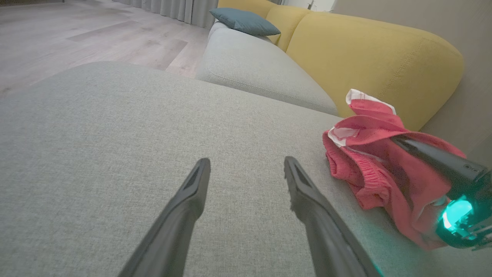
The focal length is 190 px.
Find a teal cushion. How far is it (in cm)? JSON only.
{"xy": [246, 21], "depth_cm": 151.3}
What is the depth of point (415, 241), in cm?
21.0
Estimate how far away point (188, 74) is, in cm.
141.0
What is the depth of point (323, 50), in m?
1.026
